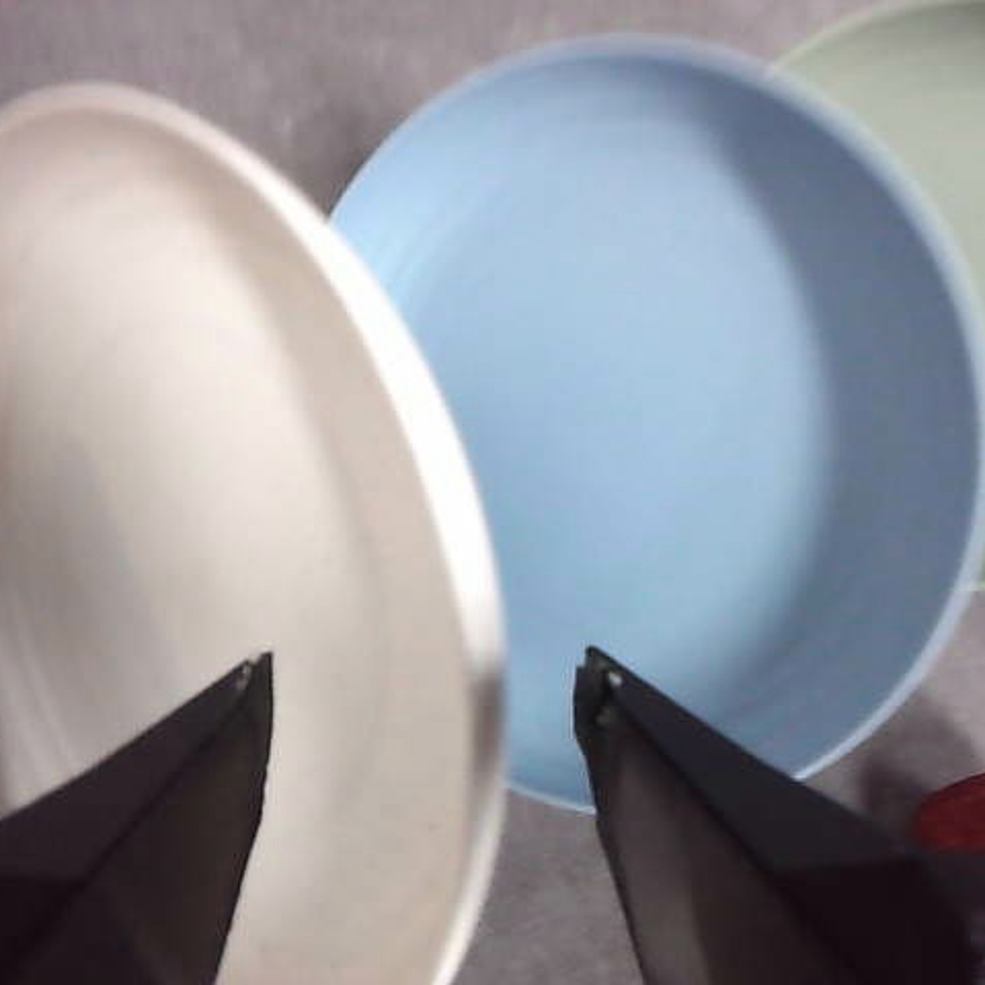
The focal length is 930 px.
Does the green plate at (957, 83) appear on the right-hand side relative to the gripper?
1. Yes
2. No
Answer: 1
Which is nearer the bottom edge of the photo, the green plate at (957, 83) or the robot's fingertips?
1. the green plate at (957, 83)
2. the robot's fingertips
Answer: 2
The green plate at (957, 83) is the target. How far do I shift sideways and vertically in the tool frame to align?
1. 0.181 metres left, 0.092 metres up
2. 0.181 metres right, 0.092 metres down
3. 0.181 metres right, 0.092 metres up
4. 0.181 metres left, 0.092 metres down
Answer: 3
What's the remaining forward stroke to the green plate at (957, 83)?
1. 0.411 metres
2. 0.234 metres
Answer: 2
